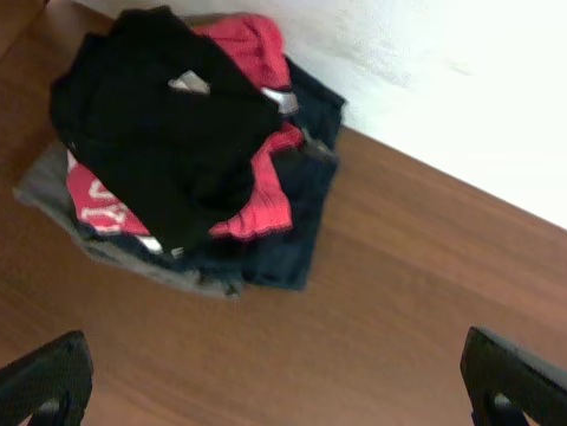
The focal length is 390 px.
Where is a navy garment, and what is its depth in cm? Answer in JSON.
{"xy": [267, 260], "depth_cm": 40.6}
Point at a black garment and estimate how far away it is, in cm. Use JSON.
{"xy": [167, 141], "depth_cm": 32.6}
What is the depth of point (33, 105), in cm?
48.0
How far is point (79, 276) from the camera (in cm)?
43.3
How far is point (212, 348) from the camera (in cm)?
43.5
